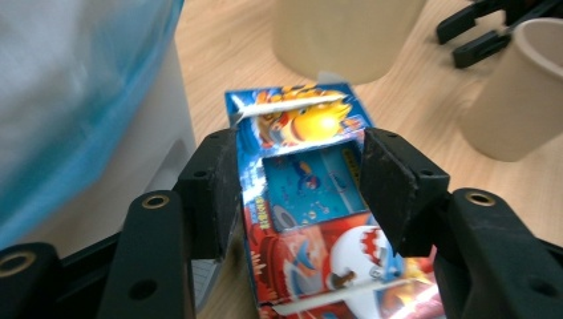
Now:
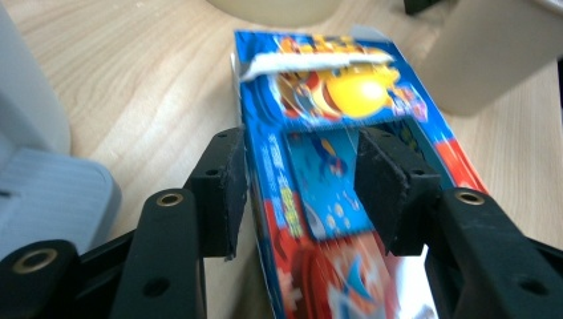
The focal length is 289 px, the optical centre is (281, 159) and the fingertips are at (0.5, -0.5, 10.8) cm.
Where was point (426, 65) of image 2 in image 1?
[472, 114]
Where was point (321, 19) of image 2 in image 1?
[379, 75]
